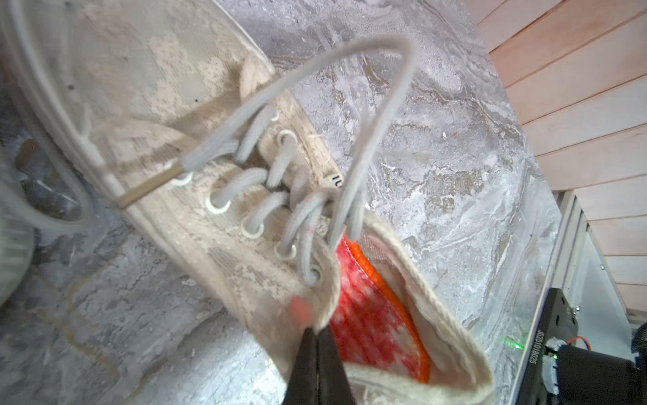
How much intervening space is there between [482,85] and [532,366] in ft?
1.07

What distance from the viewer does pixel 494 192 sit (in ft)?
0.92

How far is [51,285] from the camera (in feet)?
0.31

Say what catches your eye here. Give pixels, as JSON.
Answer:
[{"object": "laces", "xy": [382, 122]}, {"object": "red-orange insole", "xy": [370, 315]}]

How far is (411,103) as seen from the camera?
22.8 cm

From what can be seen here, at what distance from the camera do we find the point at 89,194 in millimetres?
105

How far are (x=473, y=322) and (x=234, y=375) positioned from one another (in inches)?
8.84

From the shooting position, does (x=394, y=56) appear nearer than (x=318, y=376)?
No

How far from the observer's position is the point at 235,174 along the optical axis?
0.10 m

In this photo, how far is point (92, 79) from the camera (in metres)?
0.10

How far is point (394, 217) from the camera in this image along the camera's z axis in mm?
194

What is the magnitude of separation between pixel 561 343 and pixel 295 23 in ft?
1.40

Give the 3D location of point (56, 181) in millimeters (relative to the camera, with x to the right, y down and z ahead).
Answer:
(-116, -11, 100)

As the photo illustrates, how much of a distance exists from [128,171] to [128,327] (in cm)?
6.9

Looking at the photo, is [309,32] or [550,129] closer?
[309,32]

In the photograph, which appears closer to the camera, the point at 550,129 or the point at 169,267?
the point at 169,267

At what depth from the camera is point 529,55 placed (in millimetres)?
362

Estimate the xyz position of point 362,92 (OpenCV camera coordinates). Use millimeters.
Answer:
(39, -93, 197)
